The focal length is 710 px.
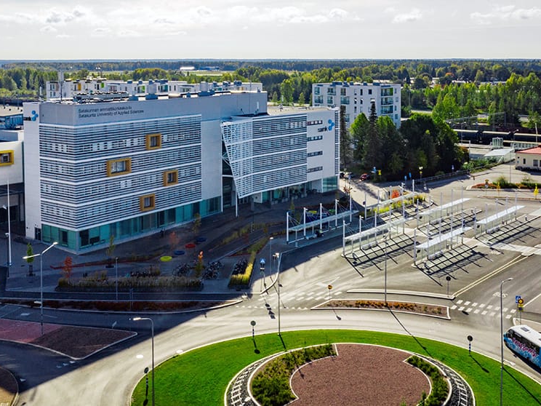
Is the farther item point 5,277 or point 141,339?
point 5,277

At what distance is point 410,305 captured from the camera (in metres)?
68.1

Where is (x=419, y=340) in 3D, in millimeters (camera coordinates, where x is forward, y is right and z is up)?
(59813, 12665, -11687)

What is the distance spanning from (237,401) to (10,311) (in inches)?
1194

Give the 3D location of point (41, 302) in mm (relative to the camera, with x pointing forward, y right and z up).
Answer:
(65270, -20372, -8878)

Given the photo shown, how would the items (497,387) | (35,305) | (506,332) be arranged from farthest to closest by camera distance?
1. (35,305)
2. (506,332)
3. (497,387)

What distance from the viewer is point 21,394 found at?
52.4 metres

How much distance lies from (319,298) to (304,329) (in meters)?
8.72

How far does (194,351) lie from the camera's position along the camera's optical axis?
58941 millimetres

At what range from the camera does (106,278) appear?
77.0m

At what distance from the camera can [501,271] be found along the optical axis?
78.2 m

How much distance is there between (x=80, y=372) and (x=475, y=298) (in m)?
37.8

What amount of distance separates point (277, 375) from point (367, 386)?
6782mm

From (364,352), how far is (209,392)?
516 inches

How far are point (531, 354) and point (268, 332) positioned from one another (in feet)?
72.7

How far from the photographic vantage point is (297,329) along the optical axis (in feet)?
207

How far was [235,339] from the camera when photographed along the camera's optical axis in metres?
61.3

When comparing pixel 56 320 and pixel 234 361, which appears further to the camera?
pixel 56 320

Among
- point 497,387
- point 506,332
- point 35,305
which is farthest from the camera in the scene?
point 35,305

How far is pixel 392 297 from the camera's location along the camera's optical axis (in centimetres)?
7091

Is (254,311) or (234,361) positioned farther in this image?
(254,311)

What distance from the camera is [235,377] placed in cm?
5359

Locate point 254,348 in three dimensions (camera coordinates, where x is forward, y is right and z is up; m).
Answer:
(59.11, -1.33, -12.01)
